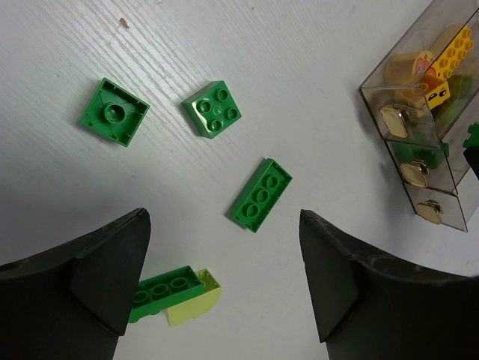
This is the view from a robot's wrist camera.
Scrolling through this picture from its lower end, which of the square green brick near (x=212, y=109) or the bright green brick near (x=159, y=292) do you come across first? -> the bright green brick
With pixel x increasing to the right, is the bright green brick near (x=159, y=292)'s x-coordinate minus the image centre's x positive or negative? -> negative
